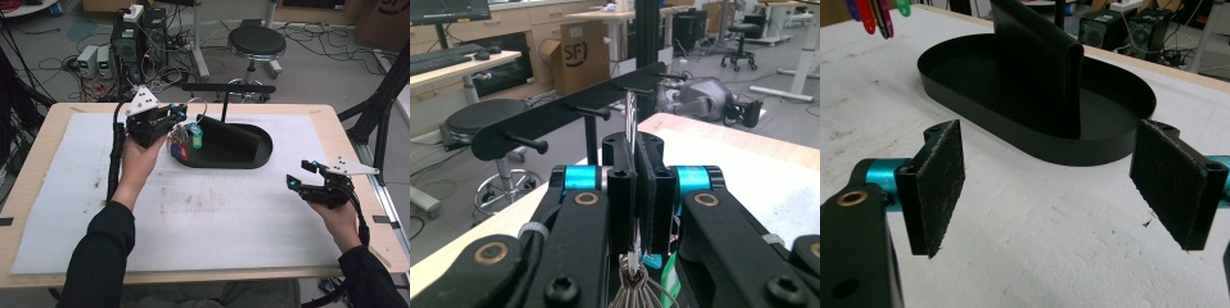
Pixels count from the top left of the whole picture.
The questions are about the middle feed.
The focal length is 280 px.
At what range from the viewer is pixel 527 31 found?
8.032ft

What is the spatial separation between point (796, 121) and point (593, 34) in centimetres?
176.2

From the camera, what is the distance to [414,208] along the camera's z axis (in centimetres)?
137.5

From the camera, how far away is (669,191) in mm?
82

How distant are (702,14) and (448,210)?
3813 millimetres

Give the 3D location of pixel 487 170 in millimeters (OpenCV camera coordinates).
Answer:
(-774, 97, 1658)

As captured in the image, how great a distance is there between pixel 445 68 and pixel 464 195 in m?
0.651

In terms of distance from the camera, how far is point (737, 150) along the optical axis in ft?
1.704

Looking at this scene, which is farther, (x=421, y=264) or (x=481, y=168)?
(x=481, y=168)

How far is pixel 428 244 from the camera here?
3.855 feet

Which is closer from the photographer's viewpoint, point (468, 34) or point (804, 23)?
point (468, 34)

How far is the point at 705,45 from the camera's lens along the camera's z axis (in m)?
3.785

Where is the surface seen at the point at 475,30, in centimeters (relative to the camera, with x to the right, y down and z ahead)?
(-108.4, -96.3, 211.8)

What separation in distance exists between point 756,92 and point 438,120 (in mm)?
2501

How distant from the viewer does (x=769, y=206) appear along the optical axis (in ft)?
1.281

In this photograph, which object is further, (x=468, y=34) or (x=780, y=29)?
(x=780, y=29)

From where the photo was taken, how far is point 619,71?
2.192m
